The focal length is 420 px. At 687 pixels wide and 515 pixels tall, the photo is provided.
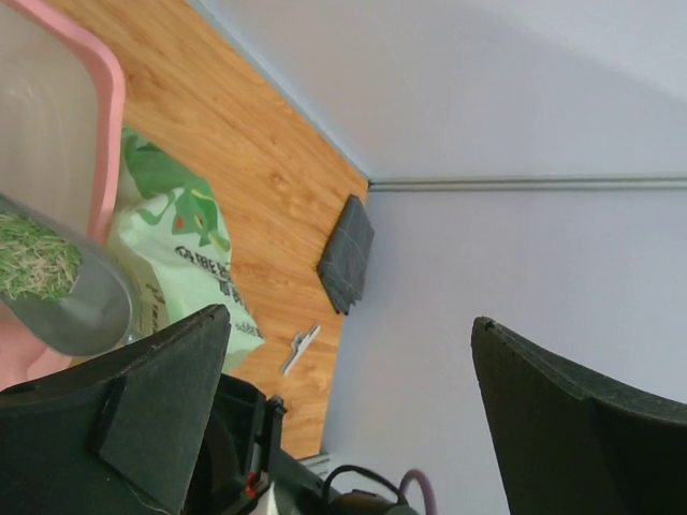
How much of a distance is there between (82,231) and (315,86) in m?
0.53

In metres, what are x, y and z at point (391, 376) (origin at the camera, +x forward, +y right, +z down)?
(1.040, 0.102, 0.285)

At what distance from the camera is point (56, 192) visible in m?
0.45

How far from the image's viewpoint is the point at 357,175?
109.9 centimetres

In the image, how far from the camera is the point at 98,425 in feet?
0.24

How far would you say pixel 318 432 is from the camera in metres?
1.01

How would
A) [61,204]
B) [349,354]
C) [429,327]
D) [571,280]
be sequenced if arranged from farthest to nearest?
[349,354], [429,327], [571,280], [61,204]

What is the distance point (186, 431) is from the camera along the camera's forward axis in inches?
4.44

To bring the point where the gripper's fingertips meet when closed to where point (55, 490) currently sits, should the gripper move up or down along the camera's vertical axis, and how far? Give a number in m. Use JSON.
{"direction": "down", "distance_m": 0.019}

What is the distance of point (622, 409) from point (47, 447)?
3.46 inches

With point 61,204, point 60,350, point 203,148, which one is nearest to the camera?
point 60,350

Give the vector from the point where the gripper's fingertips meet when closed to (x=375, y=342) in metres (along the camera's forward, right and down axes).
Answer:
(0.931, 0.065, 0.191)

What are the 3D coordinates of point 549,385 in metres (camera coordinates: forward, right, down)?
(0.088, 0.042, 0.026)

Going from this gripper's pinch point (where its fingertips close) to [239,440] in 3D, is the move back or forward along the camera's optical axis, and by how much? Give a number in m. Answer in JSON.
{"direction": "forward", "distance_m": 0.145}

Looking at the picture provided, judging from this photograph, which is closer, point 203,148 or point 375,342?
point 203,148

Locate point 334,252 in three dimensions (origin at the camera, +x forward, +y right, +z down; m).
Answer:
(0.973, -0.036, -0.020)

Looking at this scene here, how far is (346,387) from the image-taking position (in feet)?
3.54

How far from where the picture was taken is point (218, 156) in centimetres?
67.5

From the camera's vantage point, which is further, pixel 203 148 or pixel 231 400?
pixel 203 148

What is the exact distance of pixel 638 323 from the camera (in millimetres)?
838

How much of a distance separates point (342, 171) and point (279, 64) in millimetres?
327

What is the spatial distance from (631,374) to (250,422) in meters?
0.82

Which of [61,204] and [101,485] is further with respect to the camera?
[61,204]

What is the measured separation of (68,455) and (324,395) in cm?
100.1

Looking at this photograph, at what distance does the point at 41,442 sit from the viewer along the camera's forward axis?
2.37 inches

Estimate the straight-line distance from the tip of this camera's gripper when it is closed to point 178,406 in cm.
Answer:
6.3
